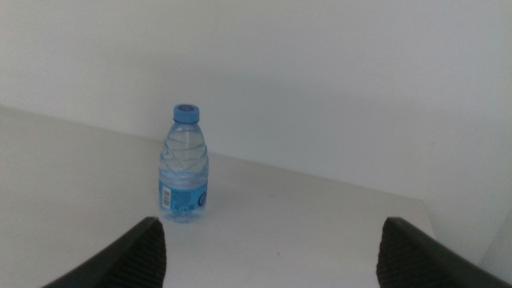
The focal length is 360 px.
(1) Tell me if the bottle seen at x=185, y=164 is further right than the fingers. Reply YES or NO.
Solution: NO
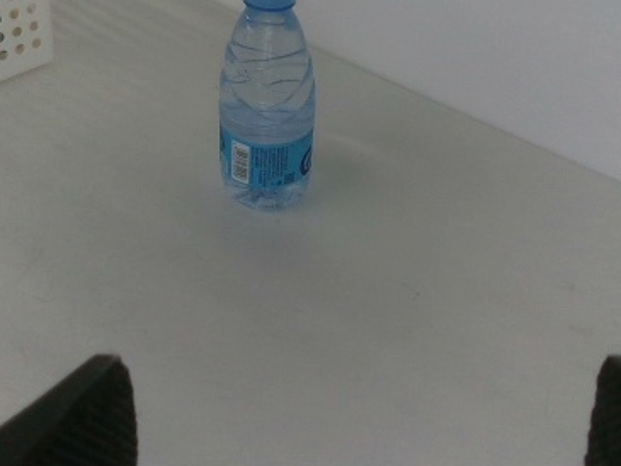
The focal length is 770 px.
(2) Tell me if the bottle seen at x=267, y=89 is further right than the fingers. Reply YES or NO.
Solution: NO
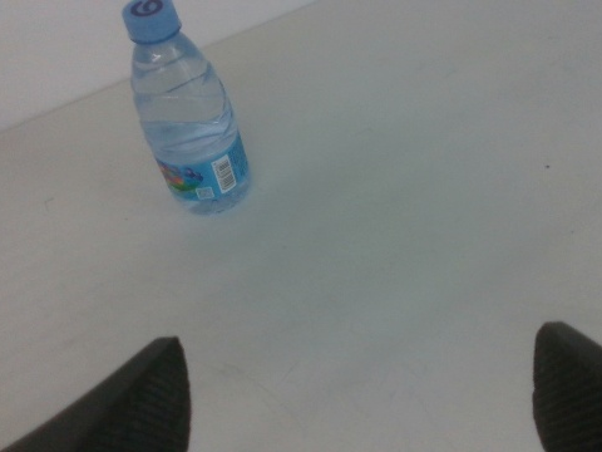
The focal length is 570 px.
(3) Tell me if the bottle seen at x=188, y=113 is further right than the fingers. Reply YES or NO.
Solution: NO
